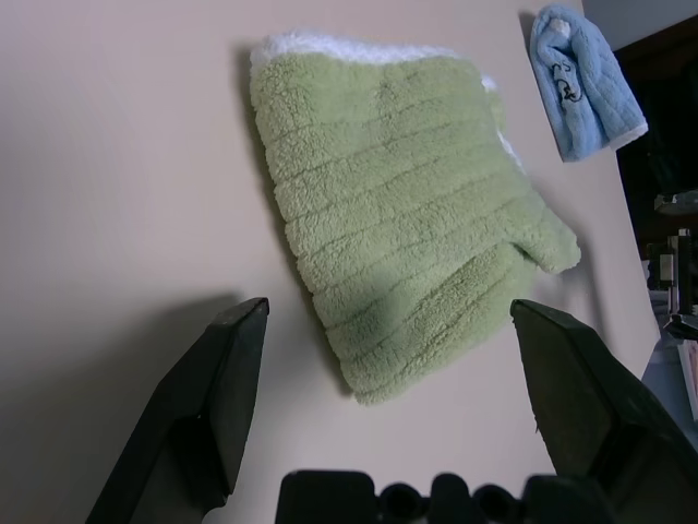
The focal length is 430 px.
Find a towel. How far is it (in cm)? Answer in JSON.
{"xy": [405, 218], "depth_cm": 15.6}
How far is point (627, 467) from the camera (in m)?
0.073
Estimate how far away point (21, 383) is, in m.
0.087
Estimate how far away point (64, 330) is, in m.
0.093
